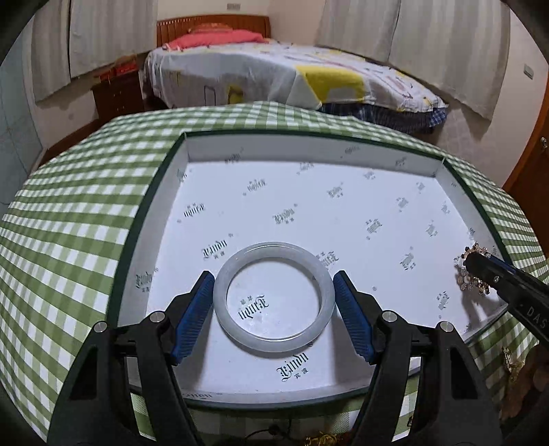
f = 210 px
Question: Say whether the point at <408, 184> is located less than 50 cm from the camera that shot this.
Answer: Yes

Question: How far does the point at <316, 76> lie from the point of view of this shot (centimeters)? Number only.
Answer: 34.6

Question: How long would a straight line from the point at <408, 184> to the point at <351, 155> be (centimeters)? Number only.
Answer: 7.7

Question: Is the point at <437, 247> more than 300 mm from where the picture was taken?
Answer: No

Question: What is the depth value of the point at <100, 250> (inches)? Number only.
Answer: 4.9

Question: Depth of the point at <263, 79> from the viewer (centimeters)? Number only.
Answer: 39.1

